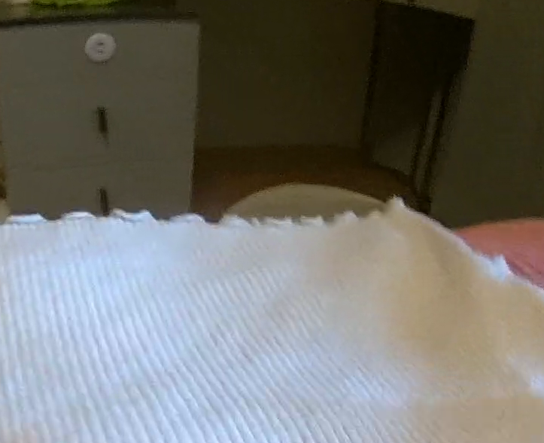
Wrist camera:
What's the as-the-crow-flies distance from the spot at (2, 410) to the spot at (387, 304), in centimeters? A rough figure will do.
16 centimeters
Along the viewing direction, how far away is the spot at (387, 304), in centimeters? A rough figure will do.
24 centimeters
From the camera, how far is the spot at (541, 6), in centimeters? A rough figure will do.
117 centimeters
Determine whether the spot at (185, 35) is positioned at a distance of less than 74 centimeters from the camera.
no
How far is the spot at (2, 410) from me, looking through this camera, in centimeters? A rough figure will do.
15 centimeters
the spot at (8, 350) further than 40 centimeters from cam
no
